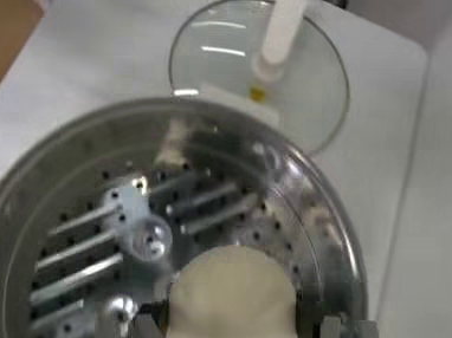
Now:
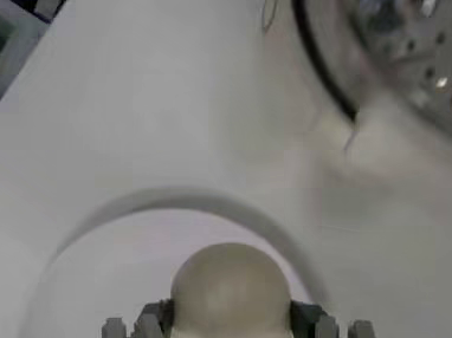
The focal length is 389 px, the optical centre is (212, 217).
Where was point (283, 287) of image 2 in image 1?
moved
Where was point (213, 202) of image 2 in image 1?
out of view
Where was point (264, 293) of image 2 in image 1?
moved
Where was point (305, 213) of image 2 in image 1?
out of view
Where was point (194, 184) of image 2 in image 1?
out of view
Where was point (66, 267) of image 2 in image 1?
out of view
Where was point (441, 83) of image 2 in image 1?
out of view
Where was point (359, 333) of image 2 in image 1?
on the gripper
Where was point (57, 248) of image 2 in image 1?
out of view
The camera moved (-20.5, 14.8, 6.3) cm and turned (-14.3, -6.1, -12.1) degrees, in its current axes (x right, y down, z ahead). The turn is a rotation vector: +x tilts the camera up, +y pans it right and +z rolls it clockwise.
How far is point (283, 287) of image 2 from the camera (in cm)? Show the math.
Same point in image 1: it moved, so can't triangulate
Estimated depth: about 22.6 cm
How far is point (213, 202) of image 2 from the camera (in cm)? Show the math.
Same point in image 1: out of view, so can't triangulate
Estimated depth: about 42.1 cm
